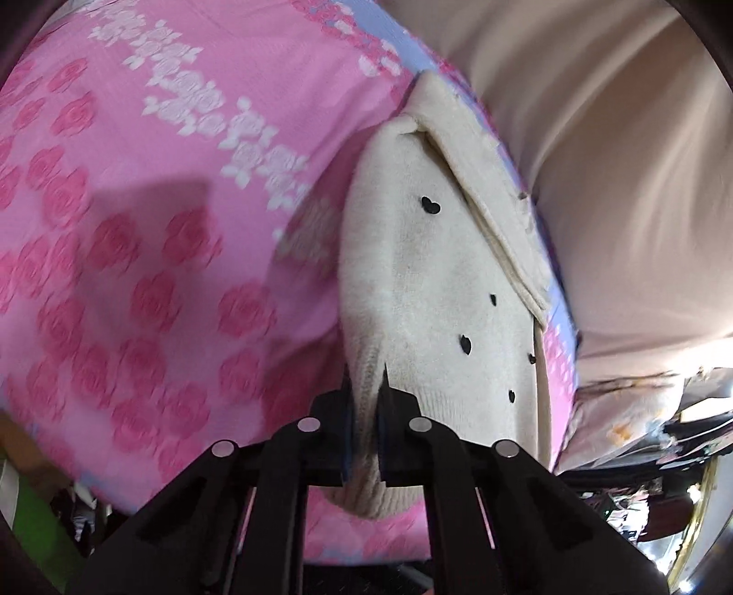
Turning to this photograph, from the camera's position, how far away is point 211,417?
0.457 feet

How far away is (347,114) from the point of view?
235 millimetres

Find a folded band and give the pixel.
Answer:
(495,219)

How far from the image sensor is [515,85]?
404 mm

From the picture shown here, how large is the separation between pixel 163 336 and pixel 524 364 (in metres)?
0.39

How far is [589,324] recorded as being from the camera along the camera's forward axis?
69.4 cm

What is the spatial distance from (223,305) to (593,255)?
78.8cm

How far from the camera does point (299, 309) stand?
0.19 metres

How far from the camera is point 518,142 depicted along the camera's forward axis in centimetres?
51.5

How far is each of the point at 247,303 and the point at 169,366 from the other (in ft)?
0.21

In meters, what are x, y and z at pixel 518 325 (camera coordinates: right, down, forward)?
(0.205, 0.029, 0.340)

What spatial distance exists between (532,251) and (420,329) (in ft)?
1.12

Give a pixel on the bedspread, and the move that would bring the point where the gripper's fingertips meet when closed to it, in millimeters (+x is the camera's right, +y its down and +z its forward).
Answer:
(137, 192), offset (-142, -104, -10)

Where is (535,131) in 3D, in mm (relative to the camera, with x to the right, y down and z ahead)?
(380, -390, 459)

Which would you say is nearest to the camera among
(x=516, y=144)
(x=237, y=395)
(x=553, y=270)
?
(x=237, y=395)

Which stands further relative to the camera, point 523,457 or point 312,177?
point 312,177

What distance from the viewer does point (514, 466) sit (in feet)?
0.19

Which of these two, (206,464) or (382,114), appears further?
(382,114)

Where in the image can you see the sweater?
(439, 293)

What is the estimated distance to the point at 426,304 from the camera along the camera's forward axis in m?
0.22
